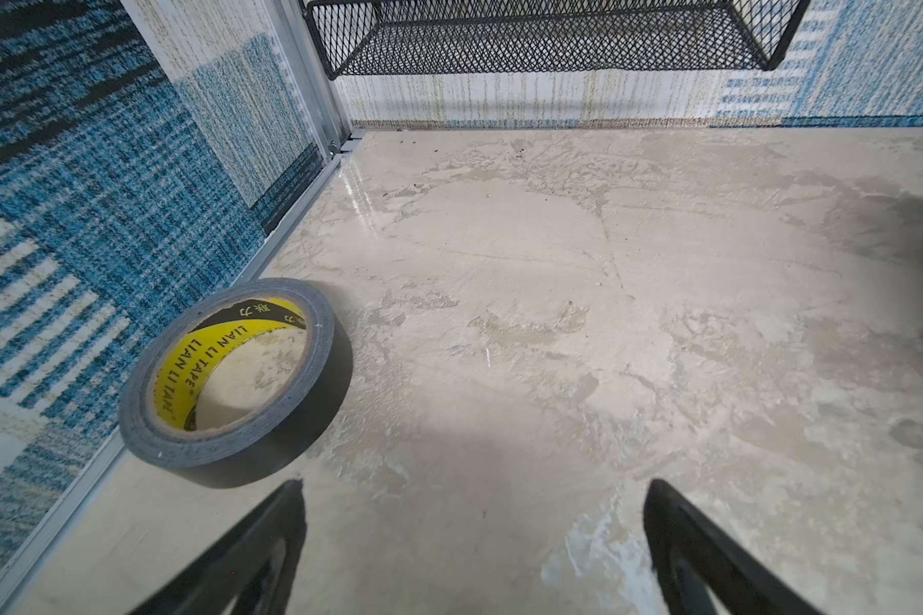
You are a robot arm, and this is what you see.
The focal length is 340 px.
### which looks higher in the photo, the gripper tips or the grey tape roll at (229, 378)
In the photo, the grey tape roll at (229, 378) appears higher than the gripper tips.

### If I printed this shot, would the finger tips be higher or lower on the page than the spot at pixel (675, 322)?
In the shot, the finger tips appear lower than the spot at pixel (675, 322).

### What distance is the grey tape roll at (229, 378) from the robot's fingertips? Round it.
My estimate: 7 in.

